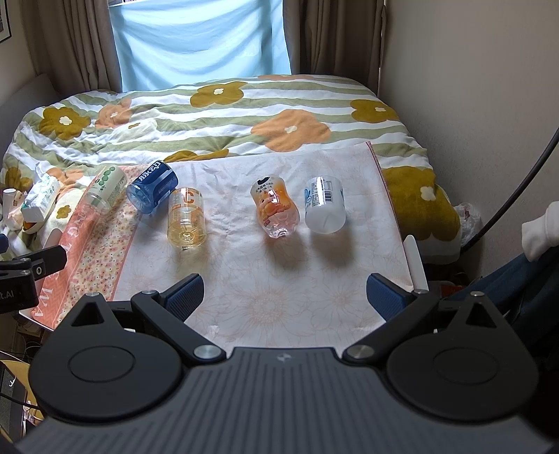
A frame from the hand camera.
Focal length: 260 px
In this picture, how far from the camera is the blue cup near column 153, row 186? Answer in centimetres. Number only. 41.0
If you measured straight from the wall near column 472, row 87 to the green-dotted white cup near column 106, row 188 with a ruler, what would you get? Answer in centimetres. Number only. 107.3
the depth at the wall near column 472, row 87? Answer in centimetres. Number only. 62.9
Of the orange cup near column 275, row 205 and the spot at column 220, row 43, which is a longer way from the camera? spot at column 220, row 43
Which of the yellow cup near column 185, row 217 or the spot at column 337, row 124 is the shorter distance from the camera? yellow cup near column 185, row 217
Estimate the extra distance from the camera to the spot at column 262, row 134 compared with the green-dotted white cup near column 106, row 188. Answer in centimetres. Number only. 48.8
